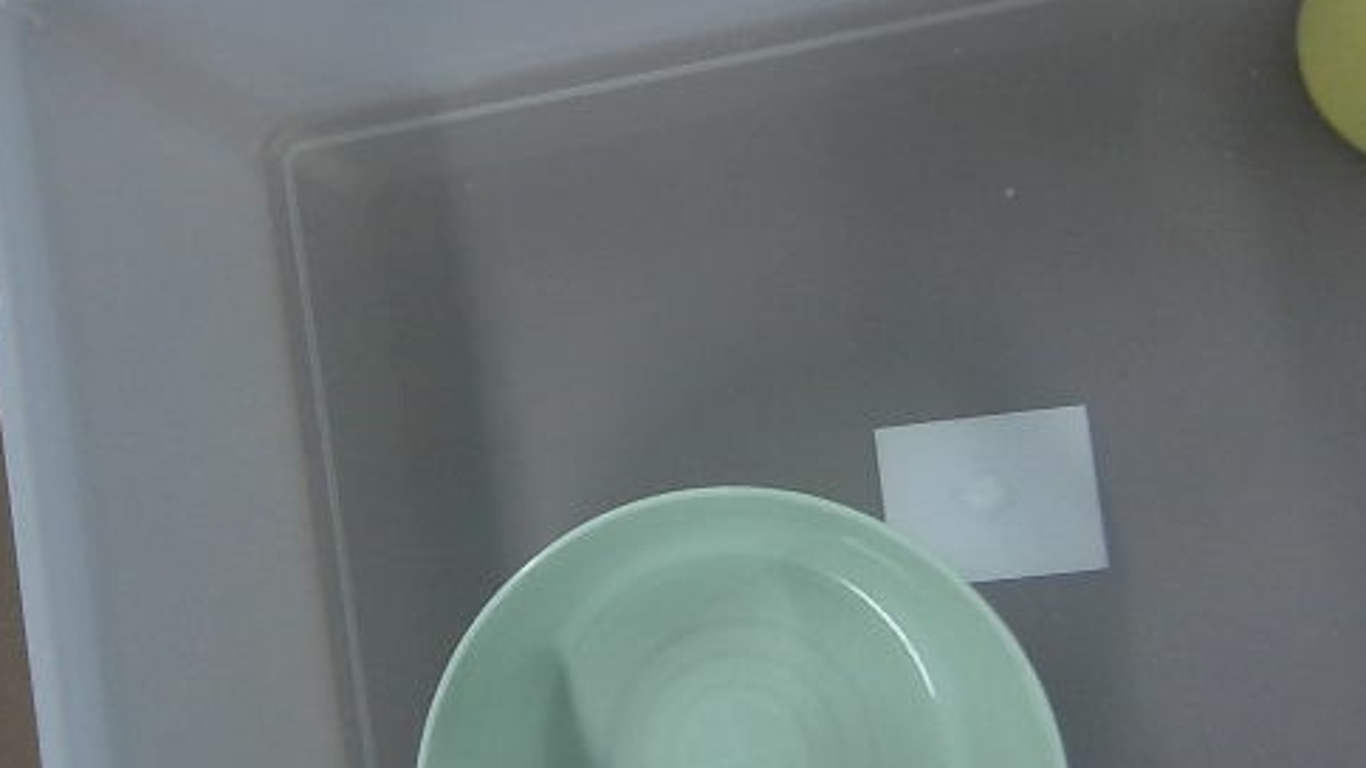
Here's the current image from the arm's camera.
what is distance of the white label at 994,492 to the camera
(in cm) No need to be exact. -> 28 cm.
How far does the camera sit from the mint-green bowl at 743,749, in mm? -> 278 mm.
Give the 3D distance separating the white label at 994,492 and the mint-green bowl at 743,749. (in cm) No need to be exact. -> 8 cm.
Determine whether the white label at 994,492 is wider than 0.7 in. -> Yes.
